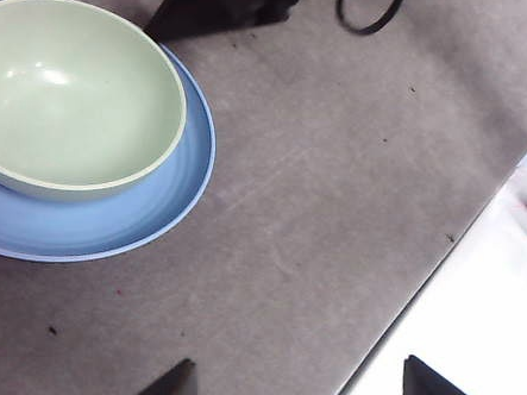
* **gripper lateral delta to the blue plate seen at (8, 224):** left: 171 millimeters
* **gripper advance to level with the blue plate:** 194 millimeters
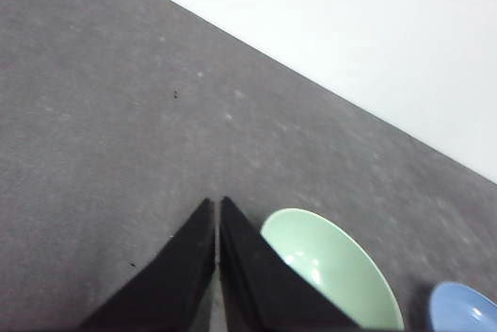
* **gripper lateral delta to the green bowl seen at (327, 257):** right: 99 millimeters
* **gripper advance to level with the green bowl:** 214 millimeters
